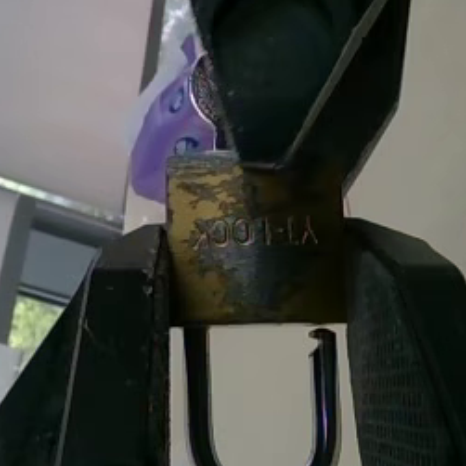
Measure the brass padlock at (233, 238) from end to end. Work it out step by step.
Real span ≈ 2.3 cm
Endpoints: (168, 238), (344, 238)
Span in pixels = 344 - 168 = 176 px
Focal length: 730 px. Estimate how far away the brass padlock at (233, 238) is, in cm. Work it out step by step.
Depth = focal length · real span / span in pixels = 730 · 2.3 / 176 = 9.5 cm
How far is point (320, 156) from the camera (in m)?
0.10
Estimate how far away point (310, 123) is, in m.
0.10
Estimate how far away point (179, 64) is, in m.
0.54
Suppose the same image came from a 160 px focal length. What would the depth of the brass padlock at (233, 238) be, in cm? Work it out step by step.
Depth = focal length · real span / span in pixels = 160 · 2.3 / 176 = 2.1 cm
